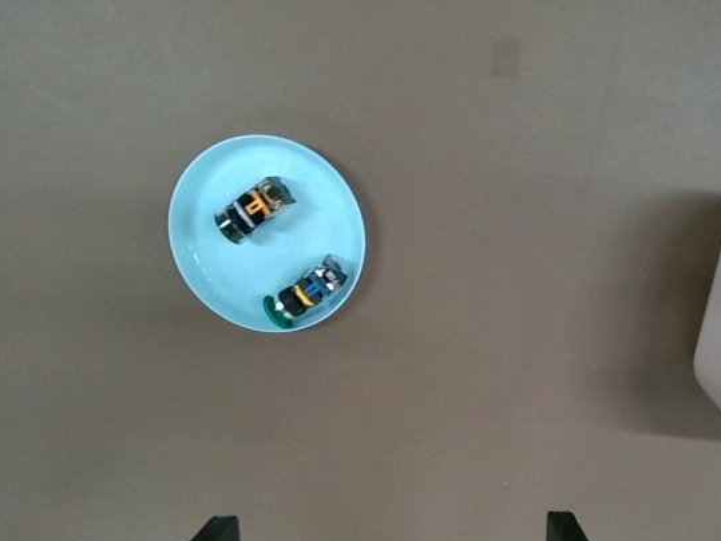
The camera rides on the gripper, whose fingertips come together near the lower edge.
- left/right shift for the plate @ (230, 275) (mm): left: 189
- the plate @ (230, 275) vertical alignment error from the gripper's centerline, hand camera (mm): up: 83
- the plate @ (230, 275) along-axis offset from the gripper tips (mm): 360
